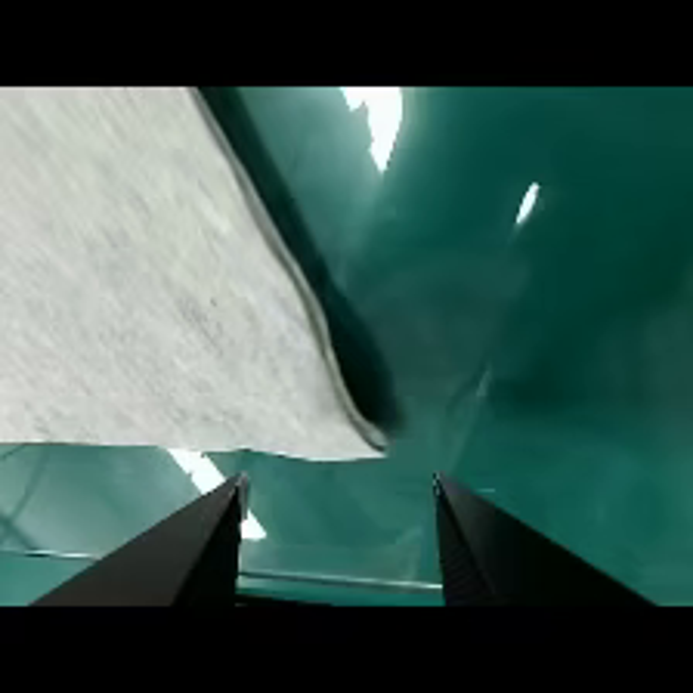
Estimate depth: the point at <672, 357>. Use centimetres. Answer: It's about 14.2 centimetres away.
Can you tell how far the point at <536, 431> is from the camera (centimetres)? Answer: Estimated at 16.7 centimetres.
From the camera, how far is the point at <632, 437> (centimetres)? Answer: Close to 15.9 centimetres.
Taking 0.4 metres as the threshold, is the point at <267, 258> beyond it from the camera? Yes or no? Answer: no
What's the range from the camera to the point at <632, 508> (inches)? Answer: 6.9 inches or so.
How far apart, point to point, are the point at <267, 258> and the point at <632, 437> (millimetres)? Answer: It comes to 91 millimetres.
